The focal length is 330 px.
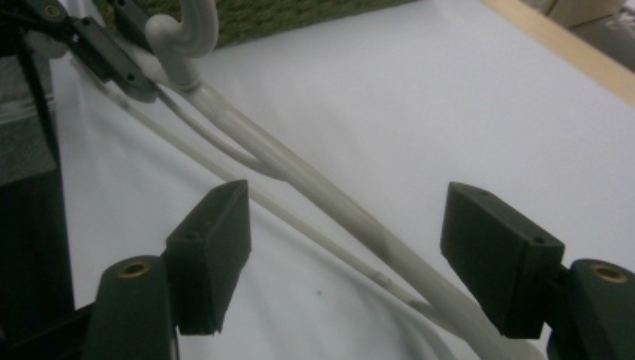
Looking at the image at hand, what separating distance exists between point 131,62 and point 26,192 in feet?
0.816

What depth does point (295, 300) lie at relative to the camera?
20.7 centimetres

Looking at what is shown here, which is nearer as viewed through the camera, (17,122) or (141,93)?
(141,93)

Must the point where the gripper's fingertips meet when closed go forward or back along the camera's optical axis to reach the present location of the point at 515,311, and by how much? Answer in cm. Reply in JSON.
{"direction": "back", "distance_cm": 4.0}

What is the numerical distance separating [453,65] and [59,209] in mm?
406

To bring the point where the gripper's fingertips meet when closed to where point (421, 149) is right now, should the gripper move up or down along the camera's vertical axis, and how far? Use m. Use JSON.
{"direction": "up", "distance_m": 0.033}

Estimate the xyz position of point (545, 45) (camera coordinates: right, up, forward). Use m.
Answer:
(0.266, 0.156, 0.375)

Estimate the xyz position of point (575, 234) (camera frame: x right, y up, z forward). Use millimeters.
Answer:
(193, -41, 241)

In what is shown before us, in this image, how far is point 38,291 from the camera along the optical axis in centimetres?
23.2

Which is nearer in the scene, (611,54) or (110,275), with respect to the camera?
(110,275)

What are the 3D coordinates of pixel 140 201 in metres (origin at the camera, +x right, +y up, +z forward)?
(-0.131, -0.016, 0.240)

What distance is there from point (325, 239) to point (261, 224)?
0.048m

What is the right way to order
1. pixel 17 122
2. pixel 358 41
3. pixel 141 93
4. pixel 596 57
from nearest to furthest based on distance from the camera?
pixel 141 93 → pixel 358 41 → pixel 596 57 → pixel 17 122

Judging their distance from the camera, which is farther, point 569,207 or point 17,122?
point 17,122

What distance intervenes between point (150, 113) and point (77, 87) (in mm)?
81

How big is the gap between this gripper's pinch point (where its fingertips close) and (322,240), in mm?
123

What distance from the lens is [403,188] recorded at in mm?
257

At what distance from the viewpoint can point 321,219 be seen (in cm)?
23.9

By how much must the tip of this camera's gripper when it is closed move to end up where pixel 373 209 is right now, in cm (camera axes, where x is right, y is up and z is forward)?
(3.4, -1.6, 13.4)

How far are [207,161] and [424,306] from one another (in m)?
0.192

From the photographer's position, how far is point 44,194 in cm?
30.9

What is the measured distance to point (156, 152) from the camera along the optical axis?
0.265m

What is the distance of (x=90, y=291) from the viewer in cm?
20.4

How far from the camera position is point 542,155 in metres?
0.283

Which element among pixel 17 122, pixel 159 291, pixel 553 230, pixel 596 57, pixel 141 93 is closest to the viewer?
pixel 159 291

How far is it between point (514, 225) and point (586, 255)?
0.221 meters

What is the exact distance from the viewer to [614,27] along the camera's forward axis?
164.2cm
